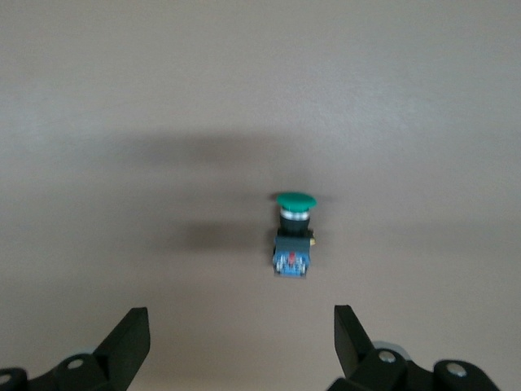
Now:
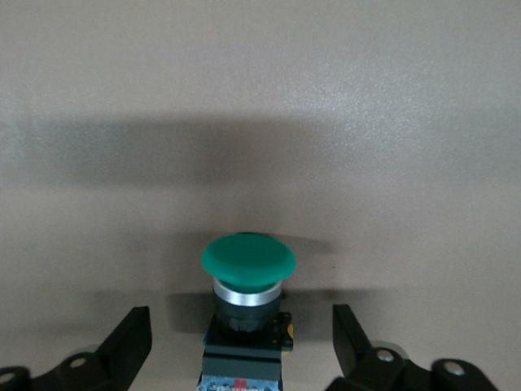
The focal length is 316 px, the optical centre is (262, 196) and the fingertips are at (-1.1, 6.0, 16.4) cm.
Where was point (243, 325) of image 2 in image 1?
[293, 229]
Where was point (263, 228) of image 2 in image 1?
[300, 189]
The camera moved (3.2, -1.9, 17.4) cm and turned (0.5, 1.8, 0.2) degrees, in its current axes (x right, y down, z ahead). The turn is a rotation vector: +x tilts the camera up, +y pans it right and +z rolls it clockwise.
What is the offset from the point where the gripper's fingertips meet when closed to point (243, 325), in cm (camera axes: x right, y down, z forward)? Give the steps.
In image 1: (293, 229)
Lens distortion: small
With the camera's turn undone = (293, 229) rotated by (-0.5, -1.8, -0.2) degrees = (283, 232)
Parallax in y = 232 - 325 = -93 px
Pixels from centre = 232 - 196 = 36 px
Depth = (focal length · move down - pixels from centre · move ahead) / parallax = (316 · (-1.9) - 36 · 17.4) / (-93) = (-600.4 - 626.4) / (-93) = -1226.8 / (-93) = 13.2 cm
Right of the camera = (x - centre x) · depth / focal length = (243 - 262) · 13.2 / 316 = -0.8 cm
Down from the camera = (y - centre y) · depth / focal length = (325 - 196) · 13.2 / 316 = 5.4 cm
From the fingertips = (right, down, depth) - fingertips = (-0.8, 5.4, 13.2) - (-1.1, 6.0, 16.4) = (0.3, -0.6, -3.2) cm
Between the fingers? maybe
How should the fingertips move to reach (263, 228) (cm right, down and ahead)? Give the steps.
In image 1: (300, 189)
Lens distortion: small
With the camera's turn undone = (300, 189) rotated by (-0.5, -1.8, -0.2) degrees = (290, 192)
Parallax in y = 192 - 228 = -36 px
Pixels from centre = 192 - 196 = -4 px
Depth = (focal length · move down - pixels from centre · move ahead) / parallax = (316 · (-1.9) - (-4) · 17.4) / (-36) = (-600.4 - (-69.6)) / (-36) = -530.8 / (-36) = 14.7 cm
Right of the camera = (x - centre x) · depth / focal length = (263 - 262) · 14.7 / 316 = 0.0 cm
Down from the camera = (y - centre y) · depth / focal length = (228 - 196) · 14.7 / 316 = 1.5 cm
From the fingertips = (right, down, depth) - fingertips = (0.0, 1.5, 14.7) - (-1.1, 6.0, 16.4) = (1.1, -4.5, -1.7) cm
Between the fingers? no
